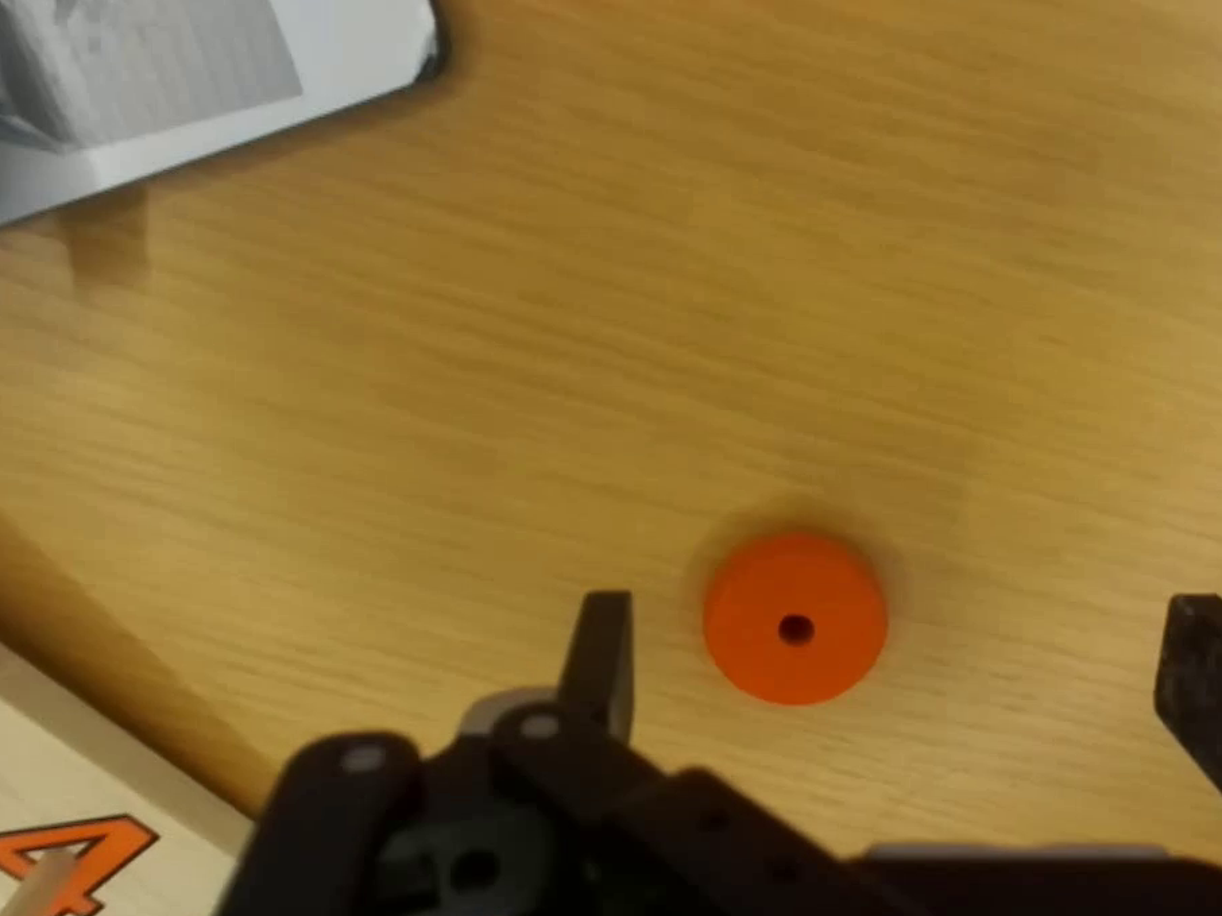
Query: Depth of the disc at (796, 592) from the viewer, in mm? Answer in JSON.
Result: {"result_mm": 198}
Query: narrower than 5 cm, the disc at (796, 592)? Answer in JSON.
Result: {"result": true}
